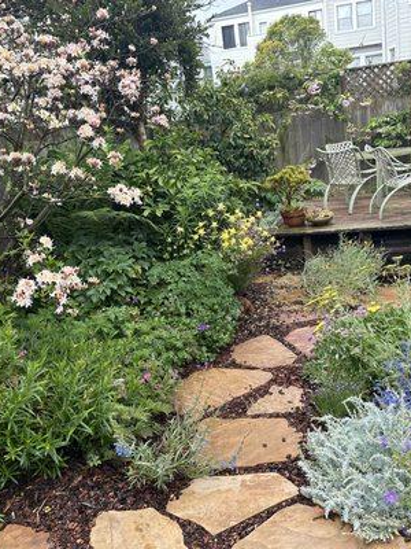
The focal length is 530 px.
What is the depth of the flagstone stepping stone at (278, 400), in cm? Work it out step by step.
Opposite edges: (248, 408), (302, 405)
Actual span: about 27.5 cm
Apparent span = sqrt((302 - 248)^2 + (408 - 405)^2) = 54 px
Distance from the camera = focal length * actual span / apparent span = 530 * 27.5 / 54 = 269.9 cm
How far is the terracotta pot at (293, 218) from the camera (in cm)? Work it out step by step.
Opposite edges: (281, 217), (306, 217)
Actual span: about 24.3 cm
Apparent span = 306 - 281 = 25 px
Distance from the camera = focal length * actual span / apparent span = 530 * 24.3 / 25 = 515.2 cm
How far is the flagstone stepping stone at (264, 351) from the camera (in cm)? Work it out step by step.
Opposite edges: (231, 356), (297, 356)
Actual span: about 40.5 cm
Apparent span = 297 - 231 = 66 px
Distance from the camera = focal length * actual span / apparent span = 530 * 40.5 / 66 = 325.2 cm
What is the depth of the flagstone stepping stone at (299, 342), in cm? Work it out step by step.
Opposite edges: (284, 339), (316, 339)
Actual span: about 20.2 cm
Apparent span = 316 - 284 = 32 px
Distance from the camera = focal length * actual span / apparent span = 530 * 20.2 / 32 = 334.6 cm
